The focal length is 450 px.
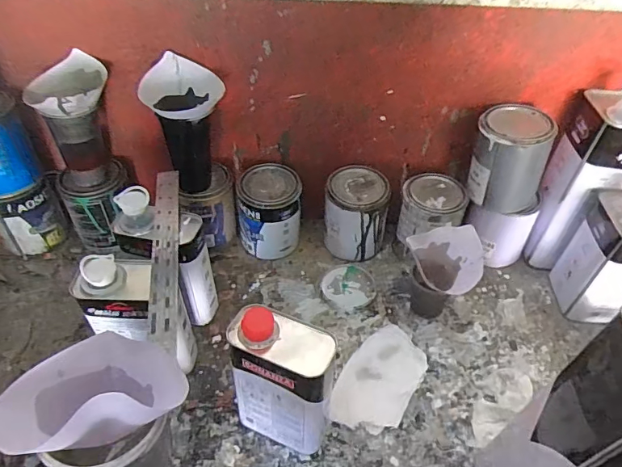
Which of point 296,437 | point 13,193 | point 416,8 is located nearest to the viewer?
point 296,437

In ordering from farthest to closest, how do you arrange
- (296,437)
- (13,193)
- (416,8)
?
(13,193), (416,8), (296,437)

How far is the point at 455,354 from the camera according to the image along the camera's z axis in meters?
0.677

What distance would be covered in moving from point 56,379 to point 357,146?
56.1 cm

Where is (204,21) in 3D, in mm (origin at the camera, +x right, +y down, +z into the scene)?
(-148, -295, 631)

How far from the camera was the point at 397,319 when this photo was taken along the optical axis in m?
0.719

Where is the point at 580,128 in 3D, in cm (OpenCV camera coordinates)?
(40.2, -15.6, 67.7)

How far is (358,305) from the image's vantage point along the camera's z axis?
28.68 inches

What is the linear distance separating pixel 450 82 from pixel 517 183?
7.32 inches

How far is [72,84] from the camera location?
65.8cm

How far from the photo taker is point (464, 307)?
743 millimetres

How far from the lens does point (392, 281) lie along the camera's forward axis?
77.9cm

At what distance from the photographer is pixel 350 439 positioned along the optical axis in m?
0.578

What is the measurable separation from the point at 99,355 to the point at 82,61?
478 mm

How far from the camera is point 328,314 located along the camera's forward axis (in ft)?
2.352

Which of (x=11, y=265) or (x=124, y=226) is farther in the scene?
(x=11, y=265)

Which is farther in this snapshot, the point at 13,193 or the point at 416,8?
the point at 13,193

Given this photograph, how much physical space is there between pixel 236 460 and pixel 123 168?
1.635 ft

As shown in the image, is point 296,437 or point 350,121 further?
point 350,121

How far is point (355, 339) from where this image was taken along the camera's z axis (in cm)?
69.2

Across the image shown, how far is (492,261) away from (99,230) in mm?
673

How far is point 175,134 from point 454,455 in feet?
1.841

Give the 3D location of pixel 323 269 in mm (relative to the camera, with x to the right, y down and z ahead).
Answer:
(22, 63, 798)
